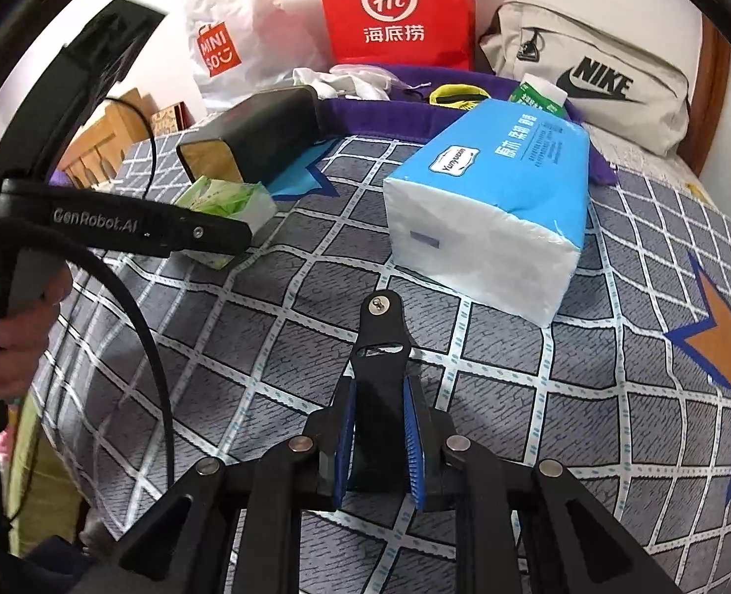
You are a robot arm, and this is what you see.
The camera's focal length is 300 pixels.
<question>How far does the camera sit from the quilted grey bedcover near x=283, y=366?</question>
<answer>~13.8 cm.</answer>
<question>distance camera the blue tissue pack near x=496, y=203</question>
<answer>~10.4 cm.</answer>
<question>How far is the flat black bracket near x=380, y=347 from me, looking through this camera?</question>
<answer>~13.4 cm.</answer>
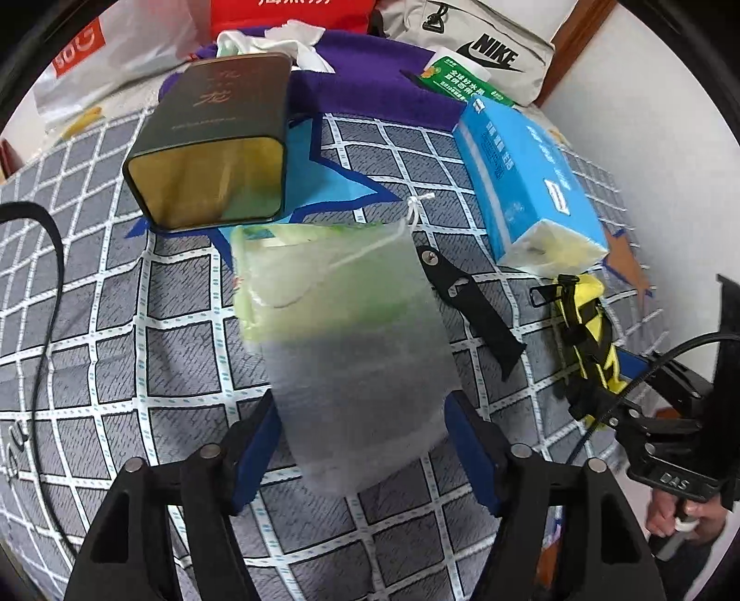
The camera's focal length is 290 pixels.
<question>How far does the camera sit from the purple towel near x=370, y=93?</question>
<answer>~17.8 cm.</answer>
<question>distance camera the open dark tin box near x=217, y=143</question>
<answer>~8.9 cm.</answer>
<question>How far is the black strap near x=467, y=304 from me, looking through this camera?</question>
<answer>~15.7 cm.</answer>
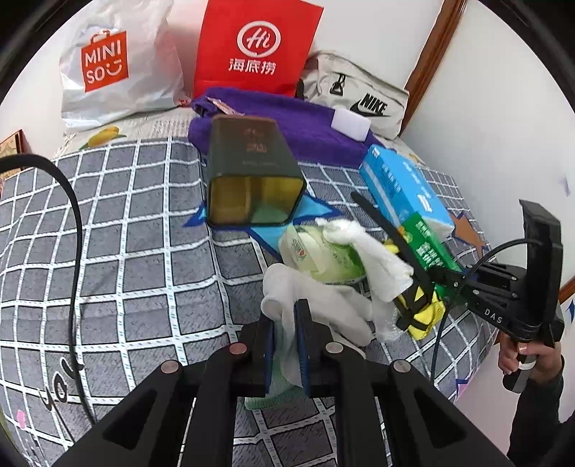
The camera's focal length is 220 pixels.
<question>How far does the camera sit from the pale green pack near x=320, y=252?</question>
<answer>~16.7 cm.</answer>
<question>distance camera the open tin near x=252, y=172</question>
<answer>~15.9 cm.</answer>
<question>How far is point x=349, y=83 from me, looking through this camera?</question>
<answer>~40.4 cm.</answer>
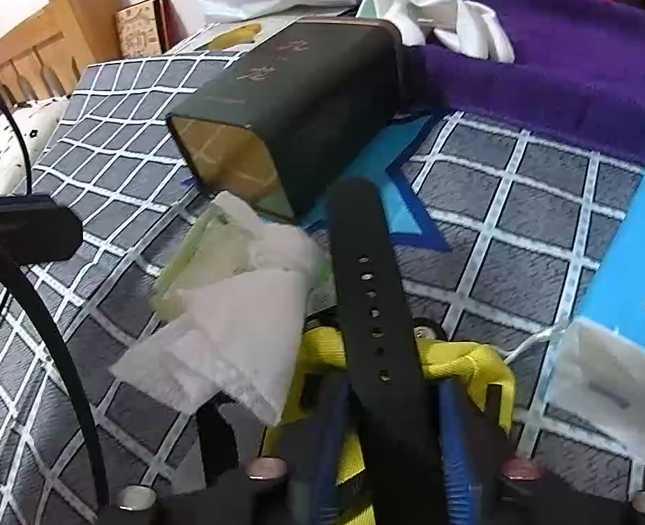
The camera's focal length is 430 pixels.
<question>How far does the camera sit from point x=174, y=49?</question>
<answer>~47.5 cm.</answer>
<question>distance camera the black strap near x=379, y=334</question>
<answer>~12.1 cm.</answer>
<question>How far is point x=424, y=272 from me, looking through this camera?</question>
<answer>~18.0 cm.</answer>
